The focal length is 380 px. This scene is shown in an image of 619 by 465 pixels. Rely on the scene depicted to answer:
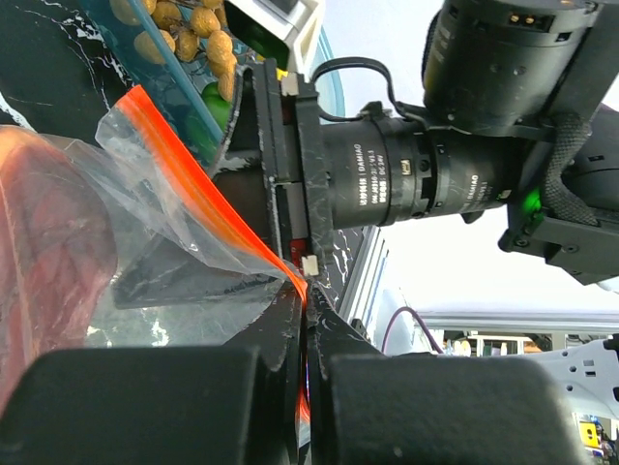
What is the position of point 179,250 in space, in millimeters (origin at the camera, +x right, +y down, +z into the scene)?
(-57, 6, 163)

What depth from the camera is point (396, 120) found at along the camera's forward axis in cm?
19.0

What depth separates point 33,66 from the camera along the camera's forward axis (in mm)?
238

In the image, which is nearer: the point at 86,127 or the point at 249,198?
the point at 249,198

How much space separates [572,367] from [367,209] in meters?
0.321

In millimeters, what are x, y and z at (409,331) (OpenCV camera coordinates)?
(225, 218, 857)

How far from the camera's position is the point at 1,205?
7.57 inches

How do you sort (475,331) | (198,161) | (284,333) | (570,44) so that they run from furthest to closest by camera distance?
(475,331), (198,161), (570,44), (284,333)

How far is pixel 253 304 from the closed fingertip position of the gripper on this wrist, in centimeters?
2.5

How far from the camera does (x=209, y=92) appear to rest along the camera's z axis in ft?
1.036

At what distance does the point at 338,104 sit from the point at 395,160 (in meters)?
0.308

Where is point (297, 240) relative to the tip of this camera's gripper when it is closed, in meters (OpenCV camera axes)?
(-0.004, -0.017, 0.023)

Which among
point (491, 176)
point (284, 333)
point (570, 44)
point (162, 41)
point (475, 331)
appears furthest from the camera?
point (475, 331)

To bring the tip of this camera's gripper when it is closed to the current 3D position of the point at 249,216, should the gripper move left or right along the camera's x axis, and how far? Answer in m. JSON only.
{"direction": "left", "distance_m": 0.026}

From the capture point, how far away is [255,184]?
0.549 ft

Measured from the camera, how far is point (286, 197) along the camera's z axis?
164 mm

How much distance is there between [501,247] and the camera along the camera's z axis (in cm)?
20.2

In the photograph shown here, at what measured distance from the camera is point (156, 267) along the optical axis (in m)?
0.168

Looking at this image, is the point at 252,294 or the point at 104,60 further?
the point at 104,60

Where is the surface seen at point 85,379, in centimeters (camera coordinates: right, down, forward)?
(-2.0, 1.2, 3.3)

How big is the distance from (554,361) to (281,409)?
42.1 cm

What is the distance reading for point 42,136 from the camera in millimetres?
238

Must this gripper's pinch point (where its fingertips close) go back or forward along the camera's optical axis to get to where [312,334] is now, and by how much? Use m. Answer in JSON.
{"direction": "back", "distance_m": 0.060}

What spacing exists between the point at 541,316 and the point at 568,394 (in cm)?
49.3

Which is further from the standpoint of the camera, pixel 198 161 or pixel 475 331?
pixel 475 331

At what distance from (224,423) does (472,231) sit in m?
0.731

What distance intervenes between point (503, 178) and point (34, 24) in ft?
0.989
